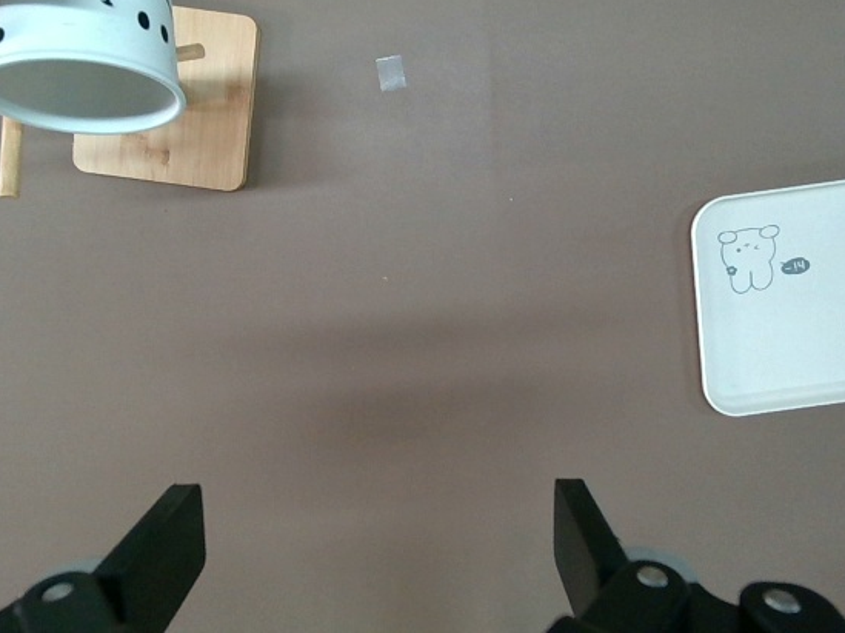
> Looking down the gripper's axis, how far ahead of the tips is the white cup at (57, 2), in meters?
0.118 meters ahead.
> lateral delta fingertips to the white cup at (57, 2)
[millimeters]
154 millimeters to the left, approximately.
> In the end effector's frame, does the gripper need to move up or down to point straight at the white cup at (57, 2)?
You'd move up.
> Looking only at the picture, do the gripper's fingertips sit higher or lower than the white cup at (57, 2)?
The gripper's fingertips are lower in the picture.
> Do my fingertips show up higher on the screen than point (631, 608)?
Yes.
